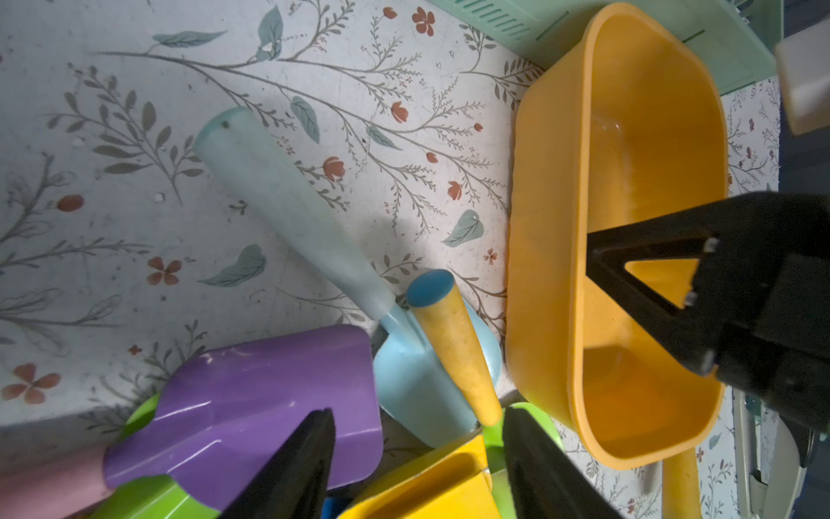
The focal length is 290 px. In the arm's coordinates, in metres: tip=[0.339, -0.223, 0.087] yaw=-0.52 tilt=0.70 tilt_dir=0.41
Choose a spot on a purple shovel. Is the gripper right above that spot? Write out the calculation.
Purple shovel: pixel (237, 398)
Spot straight below the gripper: (373, 384)
Offset right in the image ≈ -0.053 m
Offset up in the image ≈ 0.000 m
Image right, in the arm's axes = (cos(yaw), sin(yaw)) = (cos(-0.52), sin(-0.52)) = (0.868, -0.497)
Image up, in the arm's axes = (-sin(yaw), cos(yaw)) = (0.497, 0.868)
Move = offset right · image right + offset up · image up = -0.053 · (0.868, -0.497) + 0.000 · (0.497, 0.868) = (-0.046, 0.026) m
Goal = tip + move = (0.339, -0.223) + (-0.046, 0.026) = (0.293, -0.197) m
Distance to move = √((-0.046)² + 0.026²) = 0.053 m
Lined up (within 0.02 m)? 0.053 ≥ 0.02, so no
